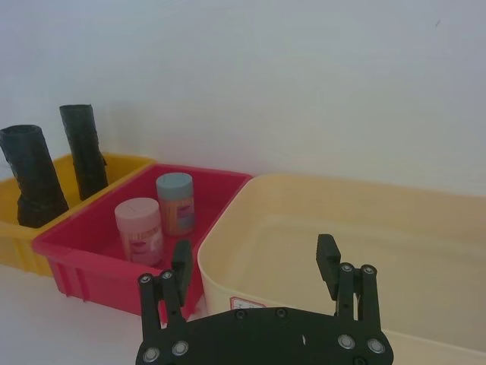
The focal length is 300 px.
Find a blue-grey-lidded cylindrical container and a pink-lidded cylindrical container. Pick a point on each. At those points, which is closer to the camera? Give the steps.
Blue-grey-lidded cylindrical container: pixel (175, 185), depth ≈ 39.5 cm
Pink-lidded cylindrical container: pixel (137, 214), depth ≈ 32.8 cm
Compare the depths: 32.8 < 39.5
Closer to the camera: pink-lidded cylindrical container
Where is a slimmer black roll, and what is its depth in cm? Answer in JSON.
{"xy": [78, 118], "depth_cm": 43.6}
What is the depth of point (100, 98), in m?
0.512
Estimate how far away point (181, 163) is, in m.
0.510
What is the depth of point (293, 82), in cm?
40.6
